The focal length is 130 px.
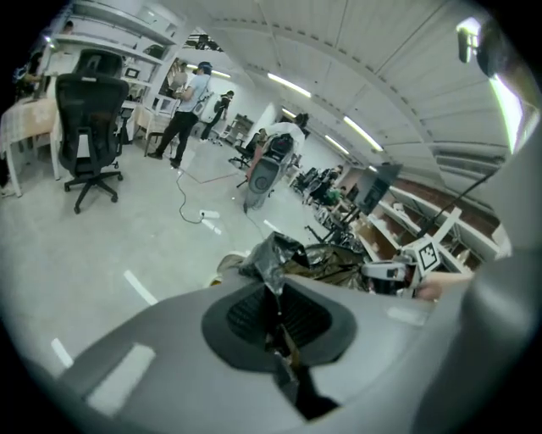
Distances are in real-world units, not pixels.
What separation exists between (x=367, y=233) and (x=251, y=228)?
248.8cm

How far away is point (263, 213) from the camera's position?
215.6 centimetres

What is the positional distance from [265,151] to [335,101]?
117.33 inches

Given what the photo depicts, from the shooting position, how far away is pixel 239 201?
6.518 ft

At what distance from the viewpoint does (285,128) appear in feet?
4.709

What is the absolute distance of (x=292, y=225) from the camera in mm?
2405

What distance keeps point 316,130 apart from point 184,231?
17.353 ft

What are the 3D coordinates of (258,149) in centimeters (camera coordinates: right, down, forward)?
(-20.7, -100.1, 188.7)

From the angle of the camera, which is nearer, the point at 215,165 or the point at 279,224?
the point at 279,224

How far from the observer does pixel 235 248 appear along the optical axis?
49.60 inches

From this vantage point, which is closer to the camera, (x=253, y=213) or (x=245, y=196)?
(x=253, y=213)

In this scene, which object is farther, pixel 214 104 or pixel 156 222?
pixel 214 104

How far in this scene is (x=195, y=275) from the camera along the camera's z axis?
83.1 cm

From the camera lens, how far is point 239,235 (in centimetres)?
143.5

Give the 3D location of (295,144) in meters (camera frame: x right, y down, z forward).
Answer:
(0.295, -0.845, 1.450)

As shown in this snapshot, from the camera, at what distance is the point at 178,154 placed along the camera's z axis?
1.629 m

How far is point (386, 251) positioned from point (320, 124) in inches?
186.01
